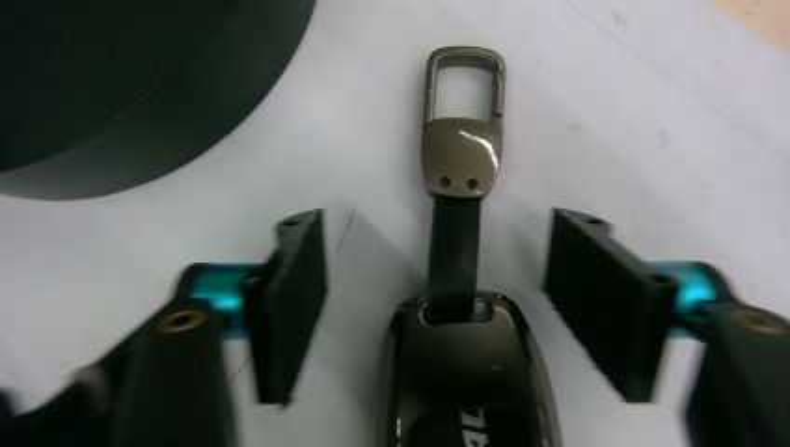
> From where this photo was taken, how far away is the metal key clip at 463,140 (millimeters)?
Estimated at 102mm.
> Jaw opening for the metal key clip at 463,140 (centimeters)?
Around 1.9cm across.
